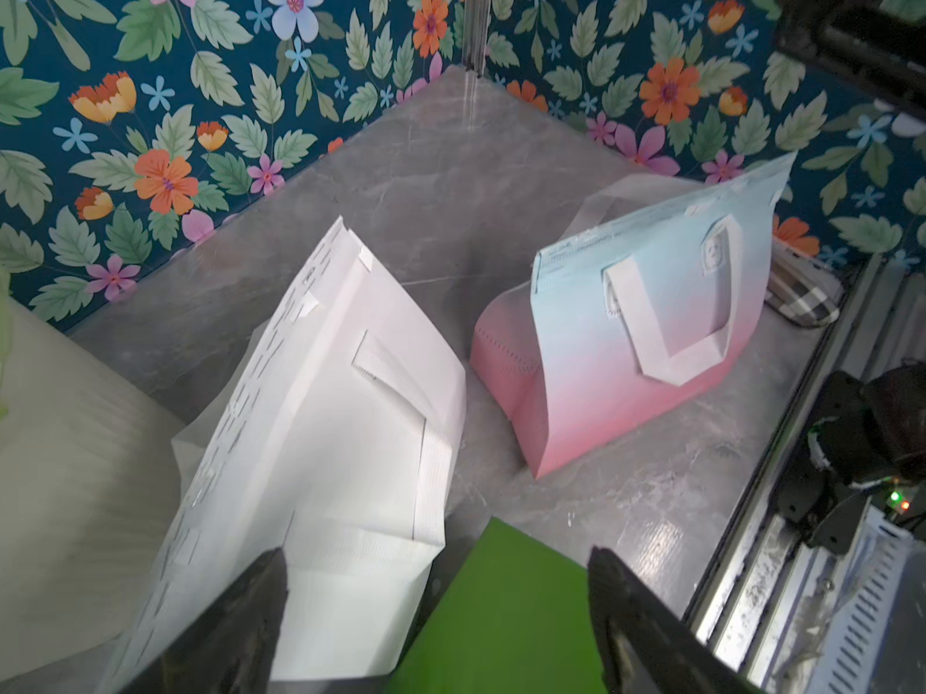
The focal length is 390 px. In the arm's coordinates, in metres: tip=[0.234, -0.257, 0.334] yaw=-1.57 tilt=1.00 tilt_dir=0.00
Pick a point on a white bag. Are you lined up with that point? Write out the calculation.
White bag: at (322, 475)
Going straight down, the gripper lands at: (441, 588)
Offset right in the picture ≈ -0.074 m
Offset up in the picture ≈ 0.054 m
Picture right, in the arm's axes = (cos(yaw), sin(yaw)) = (cos(-1.57), sin(-1.57)) = (0.001, -1.000)
Picture up, in the arm's axes = (-sin(yaw), cos(yaw)) = (1.000, 0.001)
Move = offset right × picture right + offset up × picture up = -0.074 × (0.001, -1.000) + 0.054 × (1.000, 0.001) = (0.054, 0.074) m
Goal = tip + move = (0.234, -0.257) + (0.054, 0.074) = (0.288, -0.183) m
Distance to move = √(0.054² + 0.074²) = 0.092 m
Lined up (within 0.02 m)? 0.092 ≥ 0.02, so no
